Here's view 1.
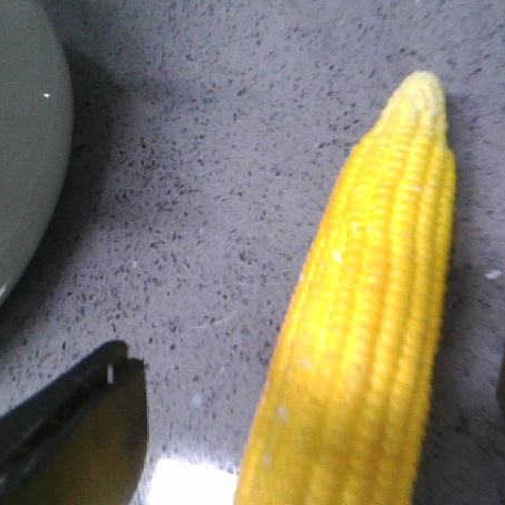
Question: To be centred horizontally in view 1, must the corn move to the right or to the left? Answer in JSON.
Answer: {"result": "left"}

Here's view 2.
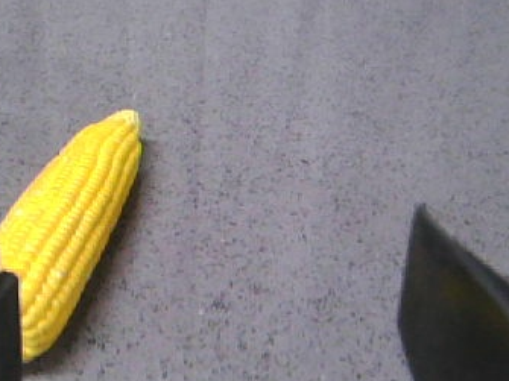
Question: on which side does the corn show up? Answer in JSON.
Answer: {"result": "left"}

